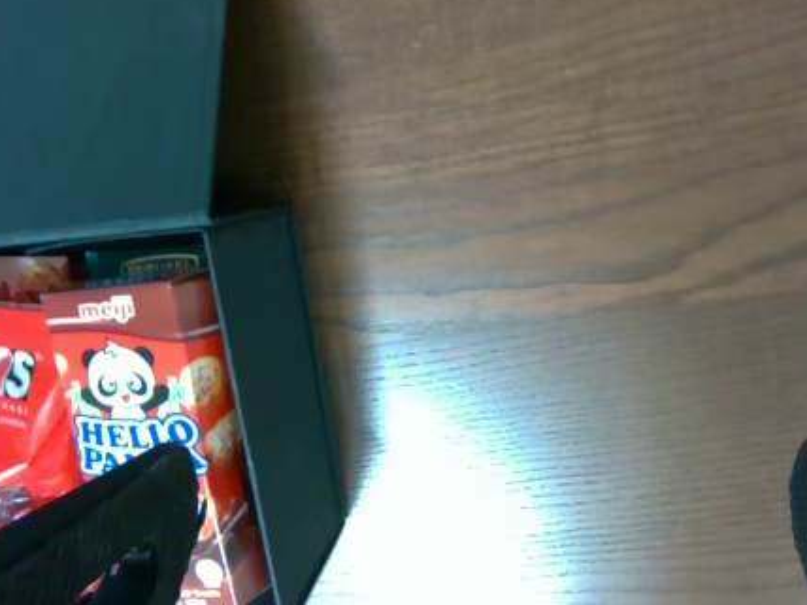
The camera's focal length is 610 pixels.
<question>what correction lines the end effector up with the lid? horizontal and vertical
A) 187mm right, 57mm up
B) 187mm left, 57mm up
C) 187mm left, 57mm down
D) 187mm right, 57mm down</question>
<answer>B</answer>
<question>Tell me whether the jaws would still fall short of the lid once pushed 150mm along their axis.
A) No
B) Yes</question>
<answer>B</answer>
